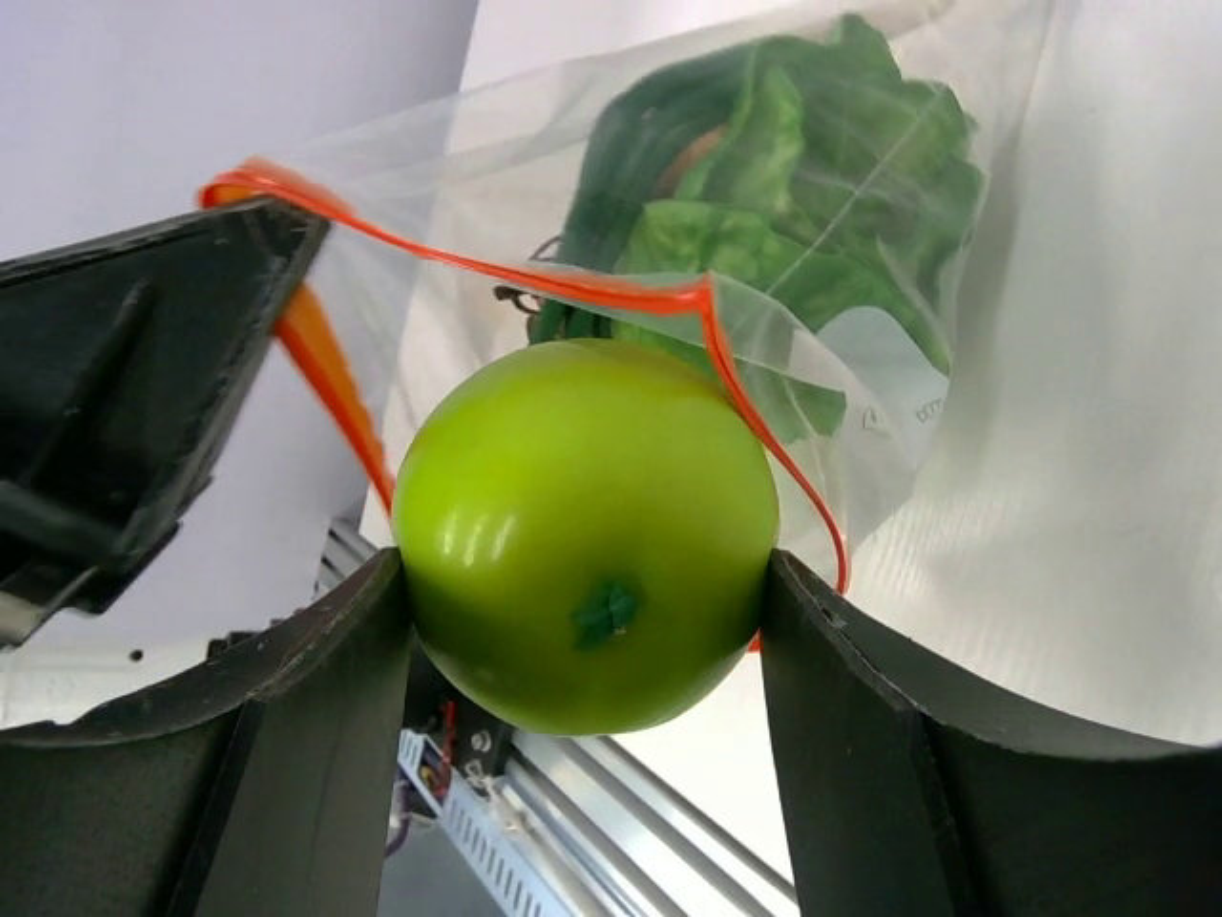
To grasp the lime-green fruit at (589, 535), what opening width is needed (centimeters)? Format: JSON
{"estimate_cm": 6.5}

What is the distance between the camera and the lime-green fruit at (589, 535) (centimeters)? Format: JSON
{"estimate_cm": 11.6}

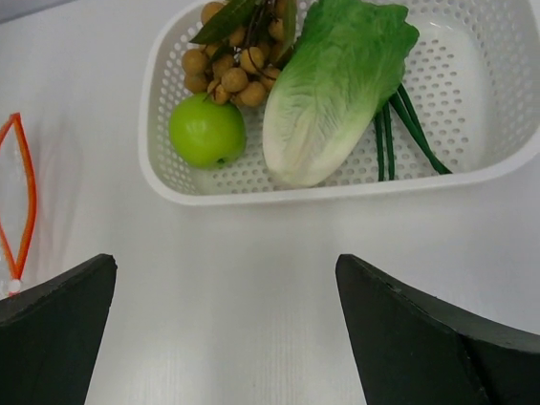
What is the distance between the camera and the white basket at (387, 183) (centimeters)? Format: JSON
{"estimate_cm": 28.5}

